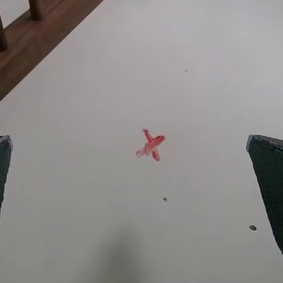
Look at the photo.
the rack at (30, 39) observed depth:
19.5 centimeters
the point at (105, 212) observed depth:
14.7 centimeters
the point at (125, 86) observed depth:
20.0 centimeters
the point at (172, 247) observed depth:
14.0 centimeters
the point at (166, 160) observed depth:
16.8 centimeters
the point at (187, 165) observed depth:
16.7 centimeters
